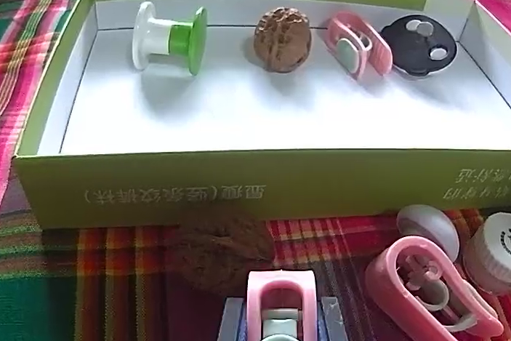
Would pulling the pink clip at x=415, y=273 to the left bring it closer to the centre of the photo?
a) yes
b) no
=> a) yes
With equal real widths, which would appear wider in the image: the pink clip or the walnut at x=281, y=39?
a) the pink clip
b) the walnut
=> a) the pink clip
With +z pointing forward from the camera, does the pink clip have the greater z coordinate compared with the walnut?
a) yes
b) no
=> b) no
If a tape measure were stretched from the walnut to the pink clip, which way would it unroll in the image, right or left?
a) left
b) right
=> b) right
If the walnut were moved slightly leftward in the frame, would it get farther from the white cap at x=504, y=249 in the image?
a) yes
b) no
=> a) yes
